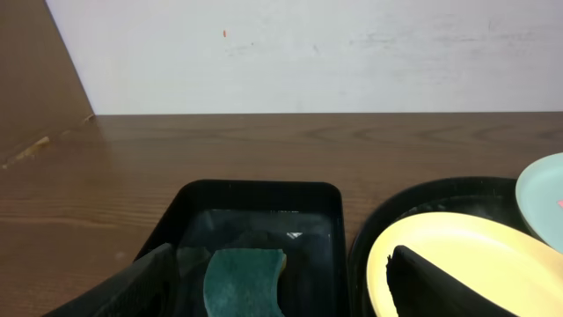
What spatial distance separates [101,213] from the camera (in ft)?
1.229

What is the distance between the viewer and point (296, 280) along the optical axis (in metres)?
0.272

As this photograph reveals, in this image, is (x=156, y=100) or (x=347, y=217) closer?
(x=347, y=217)

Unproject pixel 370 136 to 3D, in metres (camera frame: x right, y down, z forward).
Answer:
(0.156, -0.041, 0.513)

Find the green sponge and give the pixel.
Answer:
[244,281]

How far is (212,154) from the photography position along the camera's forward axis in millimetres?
490

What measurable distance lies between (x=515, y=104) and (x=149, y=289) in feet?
2.325

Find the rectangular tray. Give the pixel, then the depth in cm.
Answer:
(255, 195), 35.0 cm

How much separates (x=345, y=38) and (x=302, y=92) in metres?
0.131

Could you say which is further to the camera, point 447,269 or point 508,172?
point 508,172

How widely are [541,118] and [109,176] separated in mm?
775

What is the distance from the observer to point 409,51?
531 millimetres

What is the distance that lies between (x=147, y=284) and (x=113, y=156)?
506mm

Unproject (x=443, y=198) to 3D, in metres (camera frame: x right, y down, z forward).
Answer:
(0.198, 0.049, 0.351)

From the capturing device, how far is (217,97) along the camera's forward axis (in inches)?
24.34

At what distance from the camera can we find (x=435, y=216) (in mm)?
300

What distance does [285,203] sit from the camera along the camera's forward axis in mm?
350

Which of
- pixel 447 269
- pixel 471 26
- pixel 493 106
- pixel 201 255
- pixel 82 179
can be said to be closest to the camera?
pixel 447 269

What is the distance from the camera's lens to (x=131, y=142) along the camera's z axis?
0.549 metres

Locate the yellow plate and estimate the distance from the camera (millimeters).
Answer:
(457, 255), 281 millimeters
